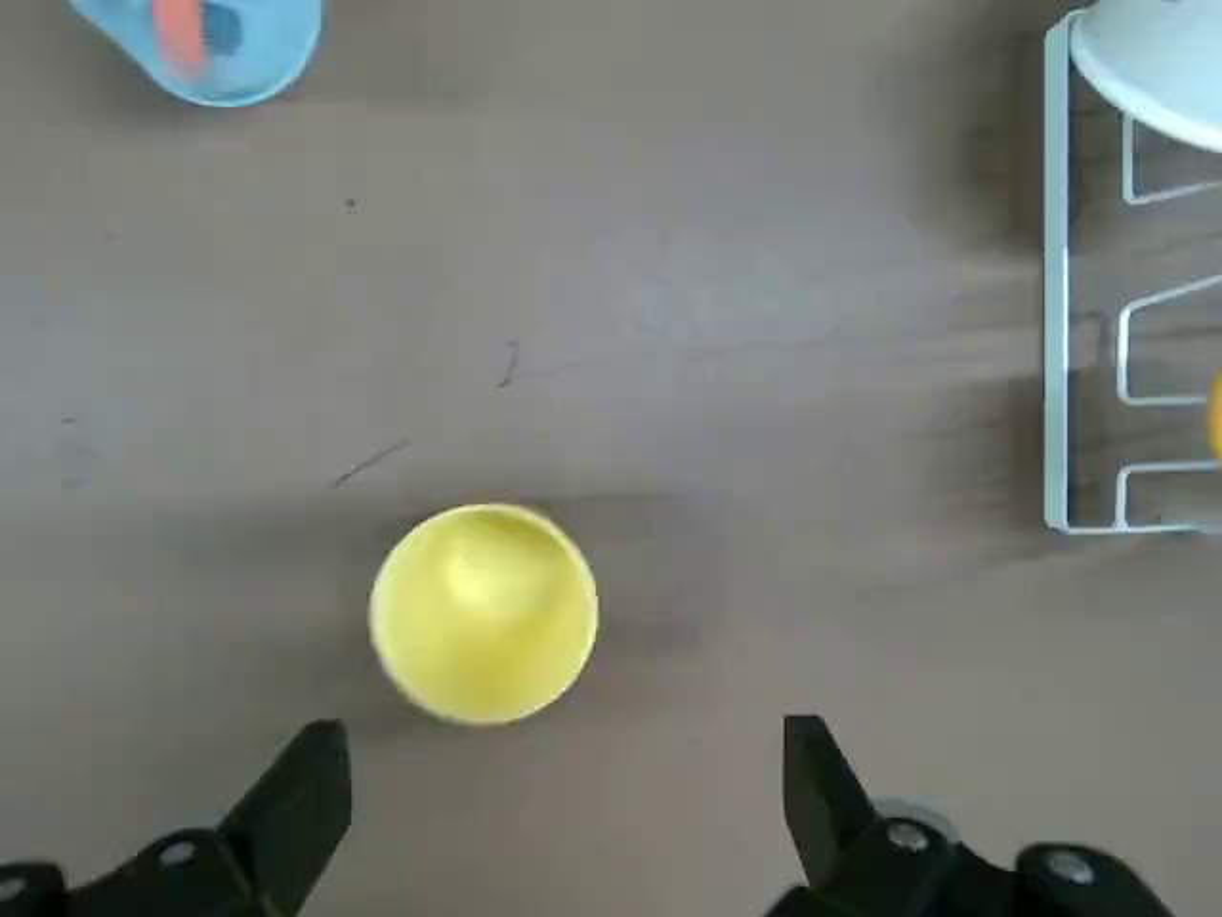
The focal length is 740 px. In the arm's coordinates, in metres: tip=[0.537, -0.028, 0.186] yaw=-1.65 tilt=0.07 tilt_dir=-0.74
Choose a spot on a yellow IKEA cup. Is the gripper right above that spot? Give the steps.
Yellow IKEA cup: at (485, 600)
Spot straight below the gripper: (577, 594)
Gap right in the image: about -0.043 m
Gap up in the image: about -0.017 m
Image right, in the arm's axes = (cos(yaw), sin(yaw)) = (cos(-1.65), sin(-1.65)) = (-0.079, -0.997)
Image up, in the arm's axes = (-sin(yaw), cos(yaw)) = (0.997, -0.079)
Move = gap right * image right + gap up * image up = -0.043 * (-0.079, -0.997) + (-0.017) * (0.997, -0.079) = (-0.014, 0.044) m
Goal = tip + move = (0.537, -0.028) + (-0.014, 0.044) = (0.523, 0.016) m
Length of the move = sqrt((-0.014)^2 + 0.044^2) = 0.046 m
Lined up (within 0.02 m)? 0.046 >= 0.02, so no
